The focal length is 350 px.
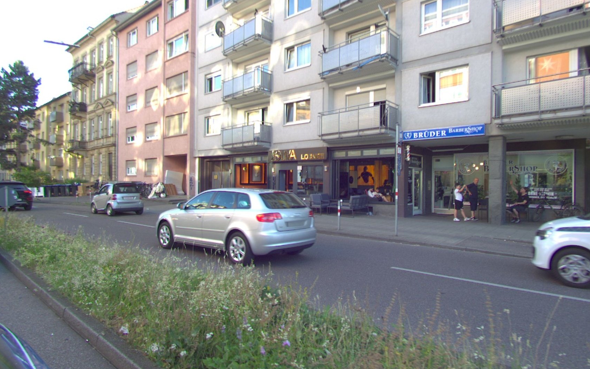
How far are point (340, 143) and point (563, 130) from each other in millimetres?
8320

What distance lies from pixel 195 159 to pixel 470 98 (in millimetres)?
18036

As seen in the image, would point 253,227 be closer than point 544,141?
Yes

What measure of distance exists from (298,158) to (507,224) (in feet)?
31.5

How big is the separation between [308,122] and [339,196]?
13.1 feet

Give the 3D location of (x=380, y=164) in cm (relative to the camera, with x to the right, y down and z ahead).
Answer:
(506, -118, 2053)

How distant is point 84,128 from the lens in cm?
3966

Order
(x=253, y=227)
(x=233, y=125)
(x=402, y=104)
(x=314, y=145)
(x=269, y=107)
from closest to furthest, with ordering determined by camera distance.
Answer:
(x=253, y=227), (x=402, y=104), (x=314, y=145), (x=269, y=107), (x=233, y=125)

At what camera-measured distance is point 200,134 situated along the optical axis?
2382 cm

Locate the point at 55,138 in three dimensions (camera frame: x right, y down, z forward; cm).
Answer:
(-2962, -555, 4323)

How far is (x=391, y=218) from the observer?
1440 cm

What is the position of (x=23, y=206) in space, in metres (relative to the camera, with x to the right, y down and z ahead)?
(-14.11, 1.10, 18.22)

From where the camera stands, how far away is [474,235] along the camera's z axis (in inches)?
392

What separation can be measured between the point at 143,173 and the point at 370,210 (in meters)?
21.7

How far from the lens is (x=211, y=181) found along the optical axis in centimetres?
2478

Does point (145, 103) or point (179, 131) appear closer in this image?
point (179, 131)

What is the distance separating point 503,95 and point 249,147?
1240 centimetres

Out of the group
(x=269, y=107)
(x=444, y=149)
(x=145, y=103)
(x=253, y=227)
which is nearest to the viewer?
(x=253, y=227)

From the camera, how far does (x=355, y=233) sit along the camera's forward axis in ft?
34.8

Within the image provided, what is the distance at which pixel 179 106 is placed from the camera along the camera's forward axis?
25266mm

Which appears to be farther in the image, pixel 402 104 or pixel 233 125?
pixel 233 125

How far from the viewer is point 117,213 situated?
52.7 ft

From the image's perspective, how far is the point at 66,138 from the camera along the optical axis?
141ft
